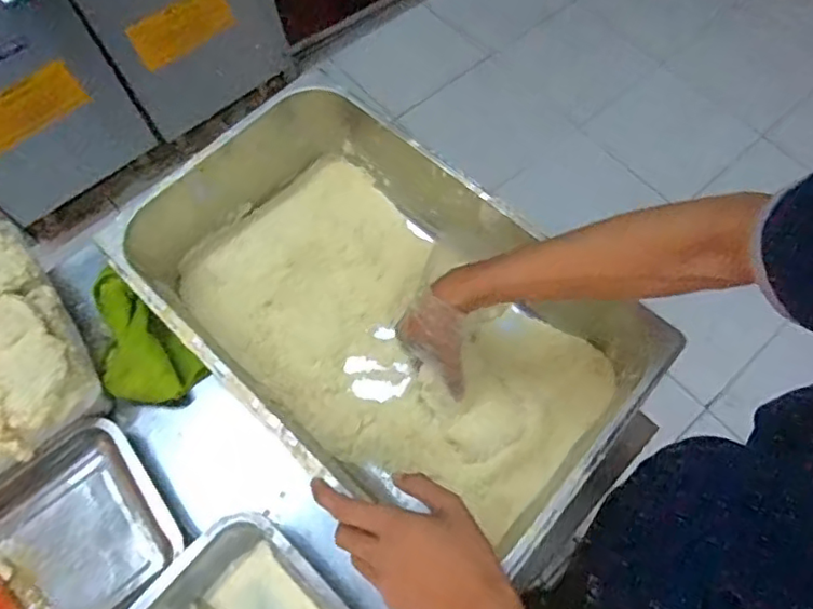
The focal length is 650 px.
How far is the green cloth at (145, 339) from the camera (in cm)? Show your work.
Opposite edges: (92, 290), (190, 393)
Physical size ≈ 16.0 cm
Apparent size = √((190 - 92)² + (393 - 290)²) = 142 px
Depth = focal length × physical size / apparent size = 650 × 16.0 / 142 = 73.2 cm
